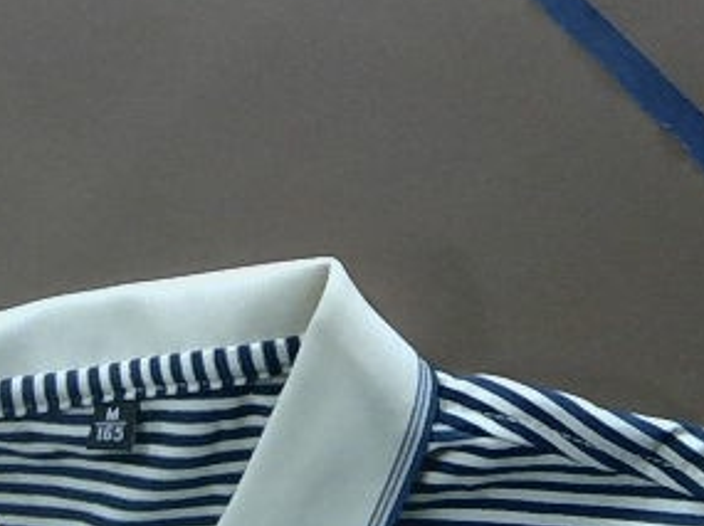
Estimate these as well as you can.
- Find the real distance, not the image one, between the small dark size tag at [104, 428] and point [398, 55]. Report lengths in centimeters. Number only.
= 13.1
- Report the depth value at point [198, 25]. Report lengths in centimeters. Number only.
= 32.1
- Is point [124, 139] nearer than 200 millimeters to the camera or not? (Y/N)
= N
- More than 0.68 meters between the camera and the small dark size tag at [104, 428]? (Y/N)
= N
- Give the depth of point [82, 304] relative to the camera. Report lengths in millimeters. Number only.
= 318
